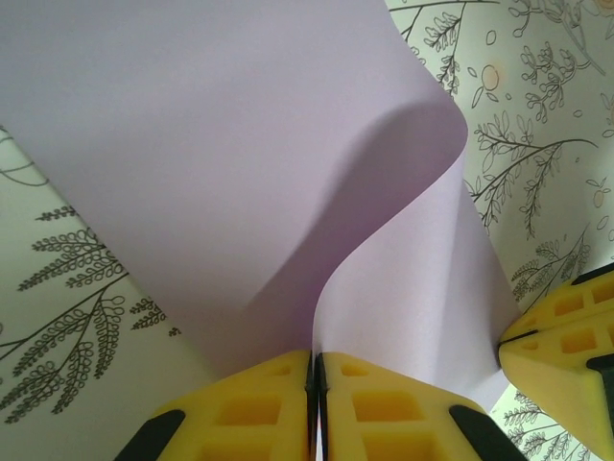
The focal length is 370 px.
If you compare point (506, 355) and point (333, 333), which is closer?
point (333, 333)

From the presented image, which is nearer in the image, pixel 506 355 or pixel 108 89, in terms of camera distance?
pixel 108 89

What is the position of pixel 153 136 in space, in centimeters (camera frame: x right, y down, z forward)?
(-3.3, -2.0, 7.8)

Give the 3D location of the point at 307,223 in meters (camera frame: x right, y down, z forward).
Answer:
(-0.001, -0.002, 0.096)

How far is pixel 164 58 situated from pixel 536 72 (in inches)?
5.44

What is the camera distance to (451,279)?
0.125 metres

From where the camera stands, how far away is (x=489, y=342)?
139 millimetres

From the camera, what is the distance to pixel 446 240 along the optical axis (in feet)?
0.376

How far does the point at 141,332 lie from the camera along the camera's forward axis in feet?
0.267

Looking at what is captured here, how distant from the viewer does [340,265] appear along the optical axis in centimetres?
9.8

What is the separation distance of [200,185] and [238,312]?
0.102ft

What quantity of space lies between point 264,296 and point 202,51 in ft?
0.191

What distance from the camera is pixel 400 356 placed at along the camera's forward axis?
0.109m

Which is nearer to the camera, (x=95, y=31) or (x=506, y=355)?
(x=95, y=31)

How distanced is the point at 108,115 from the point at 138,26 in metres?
0.020

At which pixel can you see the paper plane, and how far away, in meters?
[240, 163], 0.087 meters

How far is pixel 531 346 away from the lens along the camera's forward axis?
12.9cm

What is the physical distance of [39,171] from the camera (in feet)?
0.233
